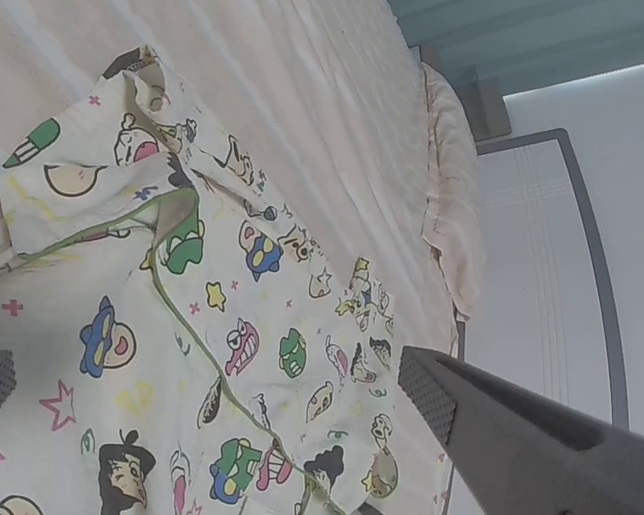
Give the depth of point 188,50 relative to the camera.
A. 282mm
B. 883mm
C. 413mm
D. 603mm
A

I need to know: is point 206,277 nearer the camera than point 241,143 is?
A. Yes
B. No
A

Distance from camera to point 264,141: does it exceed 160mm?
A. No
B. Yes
B

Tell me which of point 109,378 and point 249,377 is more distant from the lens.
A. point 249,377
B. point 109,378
A

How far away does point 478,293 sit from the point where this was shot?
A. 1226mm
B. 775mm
A

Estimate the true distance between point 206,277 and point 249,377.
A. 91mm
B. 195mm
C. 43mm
A

